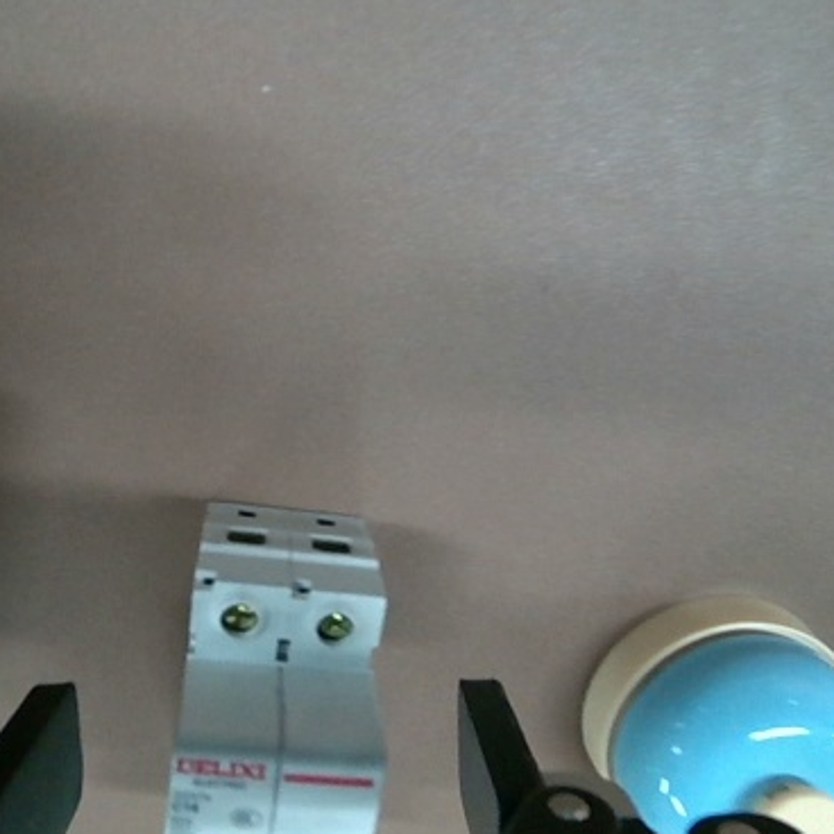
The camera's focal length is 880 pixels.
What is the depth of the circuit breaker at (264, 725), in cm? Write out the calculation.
Physical size ≈ 3.3 cm
Endpoints: (180, 717), (381, 738)
Apparent size = √((381 - 180)² + (738 - 717)²) = 202 px
Distance from the camera = focal length · physical size / apparent size = 880 · 3.3 / 202 = 14.4 cm
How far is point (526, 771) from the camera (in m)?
0.122
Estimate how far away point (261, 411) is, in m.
0.191
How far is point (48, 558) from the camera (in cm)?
19.8
